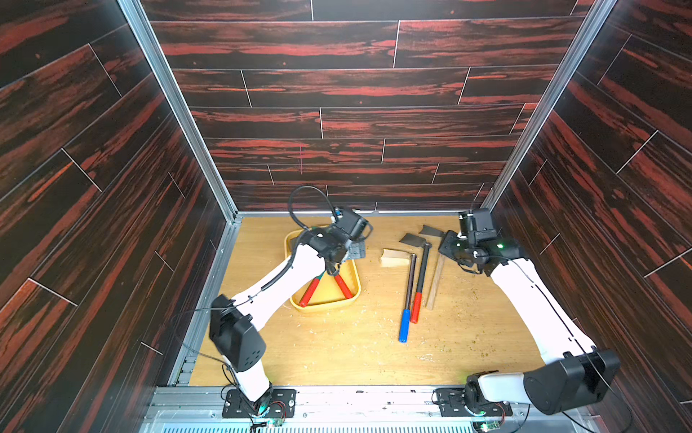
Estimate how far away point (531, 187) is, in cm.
95.5
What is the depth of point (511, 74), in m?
0.800
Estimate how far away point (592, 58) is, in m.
0.724
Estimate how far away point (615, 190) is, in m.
0.650
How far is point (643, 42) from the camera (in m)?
0.588
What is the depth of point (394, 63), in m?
0.770
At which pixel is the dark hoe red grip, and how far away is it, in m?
(407, 238), 1.069 m
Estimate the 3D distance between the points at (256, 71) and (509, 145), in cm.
91.4
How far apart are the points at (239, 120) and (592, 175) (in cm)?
106.8
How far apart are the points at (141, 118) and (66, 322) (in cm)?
53.9
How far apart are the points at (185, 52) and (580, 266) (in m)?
1.286
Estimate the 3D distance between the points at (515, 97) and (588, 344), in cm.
78.2
